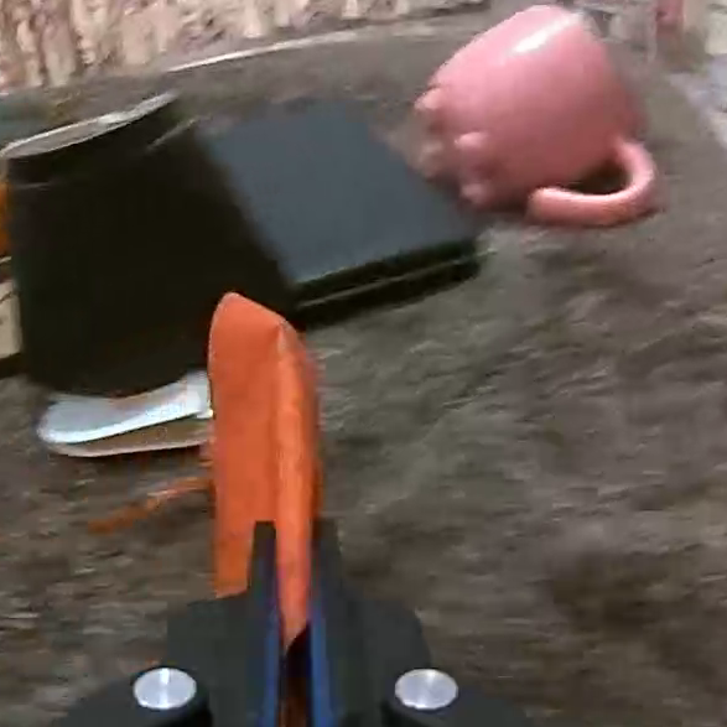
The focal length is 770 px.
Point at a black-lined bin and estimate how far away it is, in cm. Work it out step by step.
Location: (102, 260)
Opposite edges: (16, 286), (242, 215)
Size in pixels = sqrt((242 - 16)^2 + (286 - 215)^2) = 237 px
Actual size: about 6.9 cm
Distance = focal length * actual size / size in pixels = 770 * 6.9 / 237 = 22.4 cm
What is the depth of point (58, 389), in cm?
22.9
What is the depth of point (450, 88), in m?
0.290
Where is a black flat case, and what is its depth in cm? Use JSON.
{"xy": [349, 223], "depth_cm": 27.1}
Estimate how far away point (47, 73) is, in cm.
227.9
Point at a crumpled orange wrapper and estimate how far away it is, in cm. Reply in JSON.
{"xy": [269, 446], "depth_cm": 12.7}
